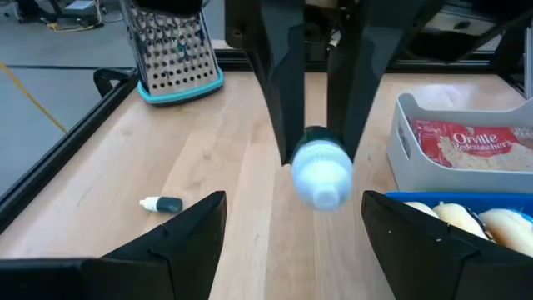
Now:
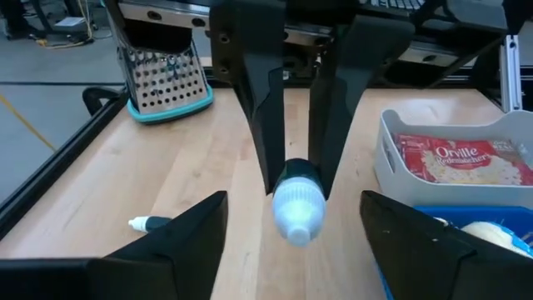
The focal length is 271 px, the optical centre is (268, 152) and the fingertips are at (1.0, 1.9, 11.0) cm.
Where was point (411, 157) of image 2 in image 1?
[427, 143]
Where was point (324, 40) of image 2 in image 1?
[347, 2]
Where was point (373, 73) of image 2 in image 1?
[402, 36]
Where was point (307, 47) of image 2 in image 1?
[328, 10]
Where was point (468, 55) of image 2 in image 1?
[506, 22]
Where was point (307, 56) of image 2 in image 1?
[328, 22]
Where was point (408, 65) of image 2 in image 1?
[433, 39]
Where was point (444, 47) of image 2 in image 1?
[479, 12]
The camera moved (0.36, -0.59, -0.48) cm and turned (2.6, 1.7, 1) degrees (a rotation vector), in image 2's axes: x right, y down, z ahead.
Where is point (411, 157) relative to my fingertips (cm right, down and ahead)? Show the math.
Same point in image 1: (427, 143)
Lens distortion: small
With the camera's turn undone = (427, 143) rotated by (-2.6, -1.7, -1) degrees = (416, 153)
Parallax in x = 416 - 411 = 5 px, too small to triangulate
Estimated depth ≈ 31.9 cm
Right of the camera ≈ 17.0 cm
Down from the camera ≈ 0.6 cm
Offset = (right, down, depth) - fingertips = (17.0, 0.6, 31.9) - (1.0, 1.9, 11.0) = (16.0, -1.3, 20.9) cm
Is that point where the fingertips would close? no
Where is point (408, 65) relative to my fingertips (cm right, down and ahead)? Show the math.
Same point in image 1: (433, 39)
Lens distortion: small
With the camera's turn undone = (433, 39) rotated by (-2.6, -1.7, -1) degrees = (418, 52)
Parallax in y = 52 - 65 = -13 px
Pixels from centre = 52 - 152 = -100 px
Depth = (focal length · move down - pixels from centre · move ahead) / parallax = (271 · (-0.59) - (-100) · (-0.48)) / (-13) = (-159.89 - 48) / (-13) = -207.89 / (-13) = 16.0 cm
Right of the camera = (x - centre x) · depth / focal length = (408 - 268) · 16.0 / 271 = 8.3 cm
Down from the camera = (y - centre y) · depth / focal length = (65 - 152) · 16.0 / 271 = -5.1 cm
Offset = (right, down, depth) - fingertips = (8.3, -5.1, 16.0) - (1.0, 1.9, 11.0) = (7.3, -7.0, 5.0) cm
Is that point where the fingertips would close? no
